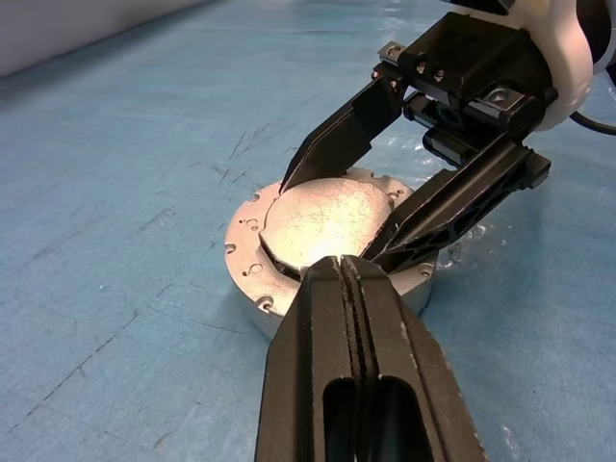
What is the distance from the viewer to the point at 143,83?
420mm

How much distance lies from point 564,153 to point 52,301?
0.324m

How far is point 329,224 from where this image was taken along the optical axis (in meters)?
0.157

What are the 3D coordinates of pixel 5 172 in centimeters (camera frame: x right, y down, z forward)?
(-24.8, -5.1, 30.3)

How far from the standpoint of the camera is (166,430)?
0.147 meters

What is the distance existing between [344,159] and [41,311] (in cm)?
17.5

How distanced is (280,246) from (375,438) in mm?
96

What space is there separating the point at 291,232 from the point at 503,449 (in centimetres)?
11.1

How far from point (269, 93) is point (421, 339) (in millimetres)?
340

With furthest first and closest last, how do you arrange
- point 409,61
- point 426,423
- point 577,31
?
1. point 409,61
2. point 577,31
3. point 426,423

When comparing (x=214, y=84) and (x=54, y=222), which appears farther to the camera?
(x=214, y=84)

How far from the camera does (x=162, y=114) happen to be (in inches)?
13.97

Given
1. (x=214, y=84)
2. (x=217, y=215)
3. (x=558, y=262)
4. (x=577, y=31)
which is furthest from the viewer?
(x=214, y=84)

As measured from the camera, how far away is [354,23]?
50.6 centimetres

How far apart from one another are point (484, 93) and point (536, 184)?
4.0 centimetres

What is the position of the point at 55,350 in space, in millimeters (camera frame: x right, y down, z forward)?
(-120, 55, 177)

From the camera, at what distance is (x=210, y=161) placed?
285mm

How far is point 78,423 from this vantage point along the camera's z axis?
15.2 cm

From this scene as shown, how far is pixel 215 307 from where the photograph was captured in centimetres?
18.6

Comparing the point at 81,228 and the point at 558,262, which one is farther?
the point at 81,228

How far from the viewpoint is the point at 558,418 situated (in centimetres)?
13.7

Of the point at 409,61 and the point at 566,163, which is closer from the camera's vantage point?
the point at 409,61

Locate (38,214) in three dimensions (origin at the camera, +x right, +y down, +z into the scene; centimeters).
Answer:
(-18.7, -1.5, 25.8)
